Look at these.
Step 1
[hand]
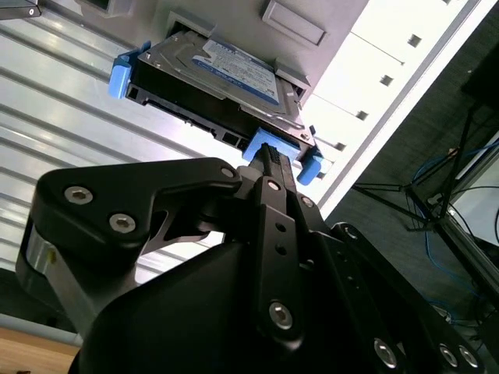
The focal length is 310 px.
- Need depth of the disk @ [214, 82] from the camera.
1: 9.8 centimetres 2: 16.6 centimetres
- 2
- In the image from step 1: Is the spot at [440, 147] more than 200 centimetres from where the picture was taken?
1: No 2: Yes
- 1
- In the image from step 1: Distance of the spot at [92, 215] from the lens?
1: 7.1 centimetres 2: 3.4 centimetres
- 1
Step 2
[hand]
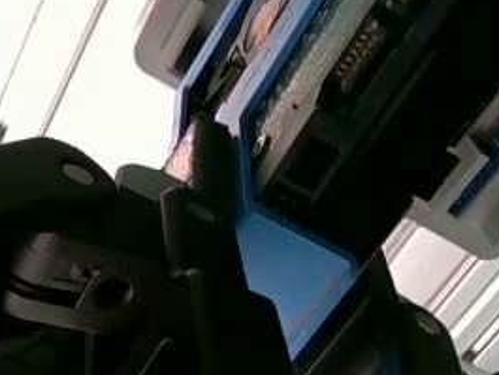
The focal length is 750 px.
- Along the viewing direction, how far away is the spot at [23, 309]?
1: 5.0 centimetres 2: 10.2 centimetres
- 2
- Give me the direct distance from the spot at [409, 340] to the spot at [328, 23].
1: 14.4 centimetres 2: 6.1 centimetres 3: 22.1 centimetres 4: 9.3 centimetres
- 2
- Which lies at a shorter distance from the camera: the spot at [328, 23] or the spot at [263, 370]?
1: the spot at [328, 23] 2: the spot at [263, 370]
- 2
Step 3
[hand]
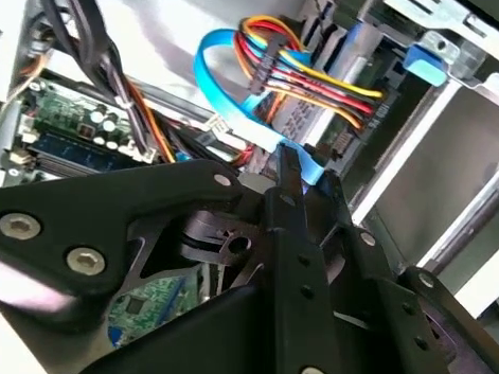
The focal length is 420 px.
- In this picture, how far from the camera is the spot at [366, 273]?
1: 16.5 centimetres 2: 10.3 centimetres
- 2
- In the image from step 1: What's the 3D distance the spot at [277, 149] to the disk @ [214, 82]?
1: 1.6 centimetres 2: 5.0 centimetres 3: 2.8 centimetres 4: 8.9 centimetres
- 2
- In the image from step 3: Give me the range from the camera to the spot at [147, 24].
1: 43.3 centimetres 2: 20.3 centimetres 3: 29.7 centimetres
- 3
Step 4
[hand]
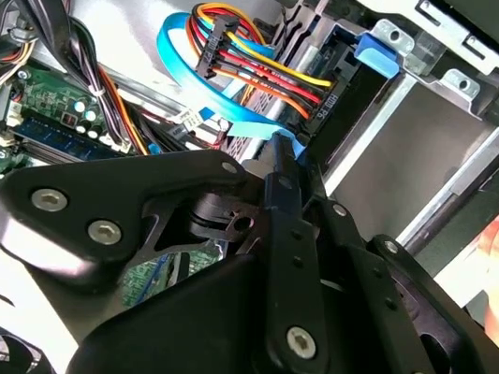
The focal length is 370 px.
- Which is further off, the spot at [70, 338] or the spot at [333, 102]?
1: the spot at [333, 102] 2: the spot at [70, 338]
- 1
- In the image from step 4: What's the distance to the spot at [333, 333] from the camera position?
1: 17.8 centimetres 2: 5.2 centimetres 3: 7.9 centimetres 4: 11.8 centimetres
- 3
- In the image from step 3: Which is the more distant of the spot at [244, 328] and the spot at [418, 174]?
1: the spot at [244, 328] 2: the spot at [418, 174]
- 2
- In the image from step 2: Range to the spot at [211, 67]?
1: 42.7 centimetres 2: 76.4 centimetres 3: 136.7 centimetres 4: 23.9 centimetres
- 4
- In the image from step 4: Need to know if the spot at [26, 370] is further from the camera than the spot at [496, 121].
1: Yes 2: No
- 1
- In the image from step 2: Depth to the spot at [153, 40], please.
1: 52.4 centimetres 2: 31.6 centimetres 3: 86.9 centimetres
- 2
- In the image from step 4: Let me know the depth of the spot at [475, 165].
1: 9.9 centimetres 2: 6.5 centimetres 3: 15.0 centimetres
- 3
